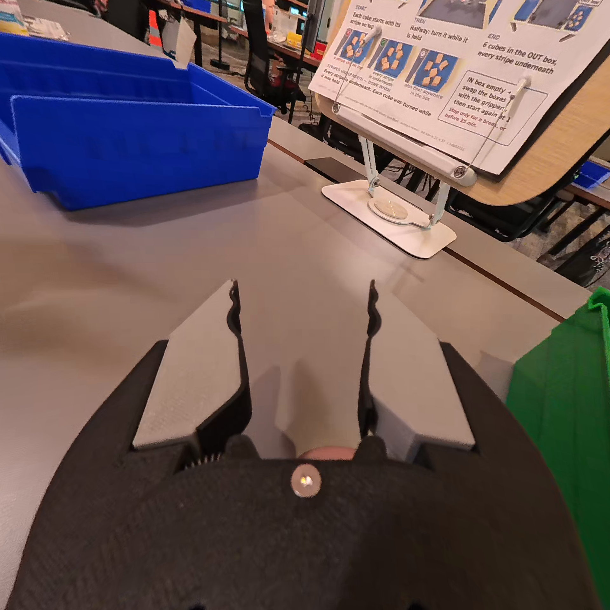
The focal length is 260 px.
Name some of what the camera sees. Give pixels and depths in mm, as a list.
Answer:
- grey tabletop [296,230]: 355 mm
- instruction stand [389,211]: 445 mm
- blue bin [132,145]: 266 mm

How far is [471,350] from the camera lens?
0.28 meters

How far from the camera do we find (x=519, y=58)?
0.24 meters

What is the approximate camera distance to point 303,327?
0.24 meters

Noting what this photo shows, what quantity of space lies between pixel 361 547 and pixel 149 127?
0.36m

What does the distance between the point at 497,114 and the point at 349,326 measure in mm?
262

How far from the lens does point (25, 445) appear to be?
14.0 centimetres

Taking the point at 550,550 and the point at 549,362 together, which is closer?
the point at 550,550

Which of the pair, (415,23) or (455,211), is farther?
(455,211)

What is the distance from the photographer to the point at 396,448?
0.07m

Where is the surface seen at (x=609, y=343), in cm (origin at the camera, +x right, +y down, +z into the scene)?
(19.4, 2.4, 16.3)

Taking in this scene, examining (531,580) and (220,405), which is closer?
(531,580)

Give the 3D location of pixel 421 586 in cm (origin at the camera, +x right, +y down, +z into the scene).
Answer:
(1.7, 4.2, 3.8)

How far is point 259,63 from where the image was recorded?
7.685 ft

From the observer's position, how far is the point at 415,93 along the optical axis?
30.0 centimetres

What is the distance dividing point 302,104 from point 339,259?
4.54m

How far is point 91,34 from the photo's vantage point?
0.86 metres

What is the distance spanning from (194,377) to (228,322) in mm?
27
